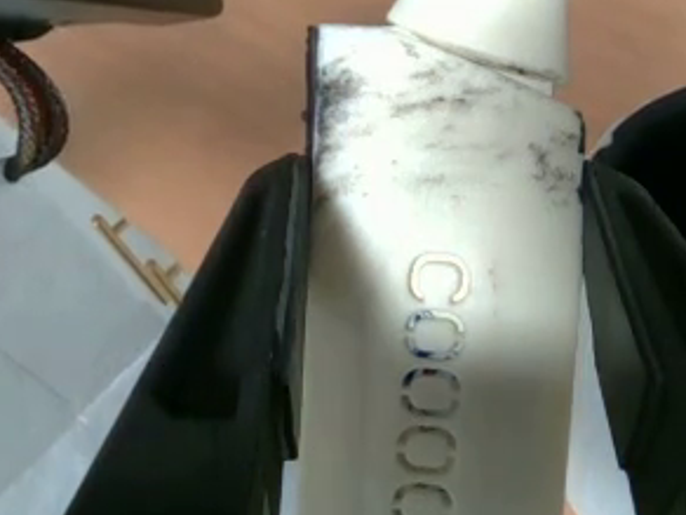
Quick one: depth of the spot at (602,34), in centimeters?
60.7 centimeters
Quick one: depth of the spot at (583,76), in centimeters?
58.4 centimeters
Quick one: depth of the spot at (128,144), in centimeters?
68.0 centimeters
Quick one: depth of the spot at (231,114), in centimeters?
67.2 centimeters
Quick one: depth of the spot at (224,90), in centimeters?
69.3 centimeters
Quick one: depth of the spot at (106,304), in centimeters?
130.0 centimeters
